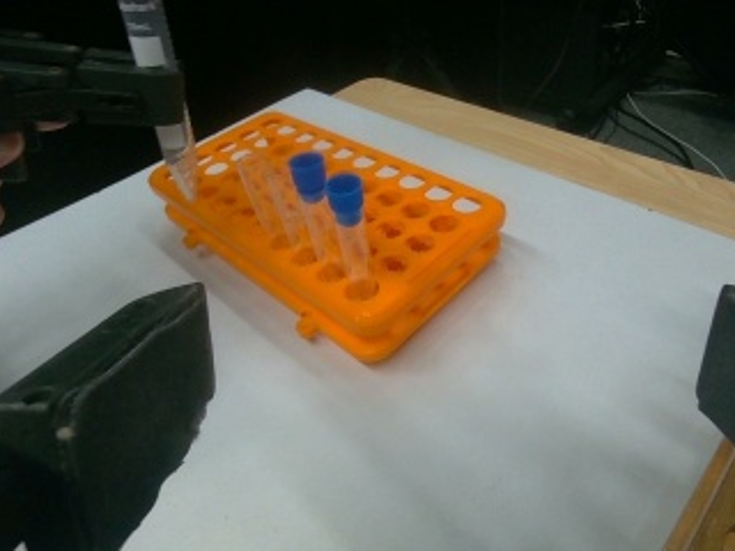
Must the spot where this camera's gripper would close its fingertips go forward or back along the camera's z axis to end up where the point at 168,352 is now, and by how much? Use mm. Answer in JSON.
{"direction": "back", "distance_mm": 36}

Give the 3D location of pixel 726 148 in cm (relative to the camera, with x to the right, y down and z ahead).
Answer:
(107.9, -38.3, 141.2)

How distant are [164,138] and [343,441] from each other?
0.558 feet

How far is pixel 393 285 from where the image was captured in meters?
0.257

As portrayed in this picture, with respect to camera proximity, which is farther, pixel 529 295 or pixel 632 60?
pixel 632 60

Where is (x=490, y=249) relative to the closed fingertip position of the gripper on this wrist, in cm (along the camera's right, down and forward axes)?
(6.0, -2.3, 19.6)

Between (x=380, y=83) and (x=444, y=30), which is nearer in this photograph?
(x=380, y=83)

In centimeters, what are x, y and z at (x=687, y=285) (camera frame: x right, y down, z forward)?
(19.2, 0.6, 28.5)

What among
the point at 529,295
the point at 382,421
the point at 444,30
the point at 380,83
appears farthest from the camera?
the point at 444,30

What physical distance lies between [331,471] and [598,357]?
0.497ft

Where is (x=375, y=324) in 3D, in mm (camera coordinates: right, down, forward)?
(5, 24, 249)

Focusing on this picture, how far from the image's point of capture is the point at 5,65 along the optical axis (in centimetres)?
20.2

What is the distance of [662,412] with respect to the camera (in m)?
0.232

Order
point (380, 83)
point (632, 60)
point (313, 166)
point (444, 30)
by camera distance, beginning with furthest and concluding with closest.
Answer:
point (632, 60), point (444, 30), point (380, 83), point (313, 166)

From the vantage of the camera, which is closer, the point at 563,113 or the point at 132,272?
the point at 132,272

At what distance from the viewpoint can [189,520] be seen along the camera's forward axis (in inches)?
9.33

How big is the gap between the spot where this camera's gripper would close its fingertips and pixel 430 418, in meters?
0.157

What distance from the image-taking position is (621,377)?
25.0cm

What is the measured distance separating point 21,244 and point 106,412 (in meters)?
0.448

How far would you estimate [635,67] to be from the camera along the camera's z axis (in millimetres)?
1658

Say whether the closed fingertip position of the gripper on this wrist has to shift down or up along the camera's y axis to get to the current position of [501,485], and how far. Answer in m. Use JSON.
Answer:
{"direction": "down", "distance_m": 0.089}

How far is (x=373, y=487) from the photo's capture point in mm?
232

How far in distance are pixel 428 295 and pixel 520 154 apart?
0.232 meters

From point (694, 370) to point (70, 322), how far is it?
1.260 feet

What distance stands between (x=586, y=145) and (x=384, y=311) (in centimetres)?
30.8

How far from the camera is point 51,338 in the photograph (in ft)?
1.122

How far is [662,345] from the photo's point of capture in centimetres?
25.9
